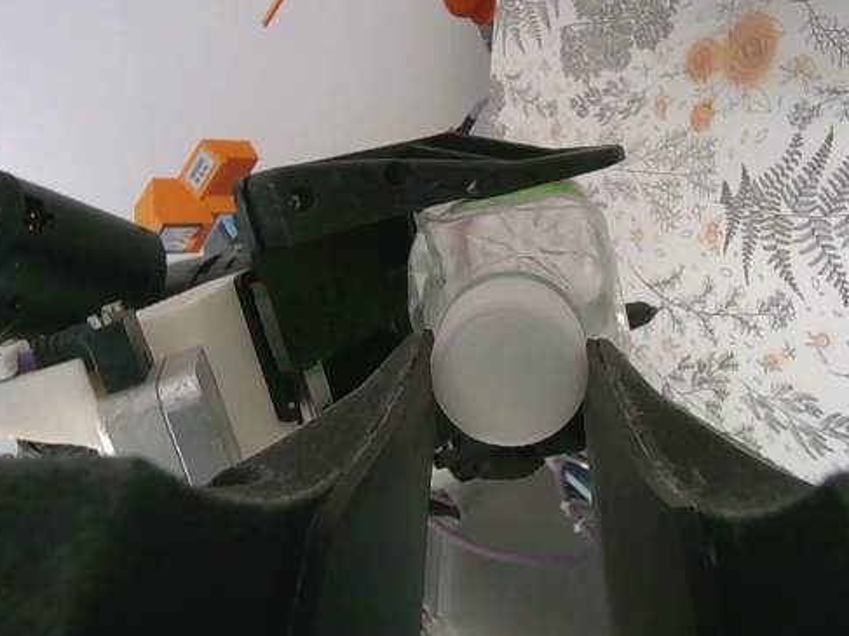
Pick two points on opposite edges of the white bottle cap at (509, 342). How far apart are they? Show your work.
Real span ≈ 3.5 cm
Opposite edges: (509, 272), (509, 446)
Apparent span = 446 - 272 = 174 px
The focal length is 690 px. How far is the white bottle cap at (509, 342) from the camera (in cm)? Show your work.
Depth = focal length * real span / apparent span = 690 * 3.5 / 174 = 13.9 cm
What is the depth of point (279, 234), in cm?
19.5
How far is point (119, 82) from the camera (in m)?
0.636
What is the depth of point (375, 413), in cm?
9.7
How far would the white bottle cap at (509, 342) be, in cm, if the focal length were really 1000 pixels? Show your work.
Depth = focal length * real span / apparent span = 1000 * 3.5 / 174 = 20.1 cm
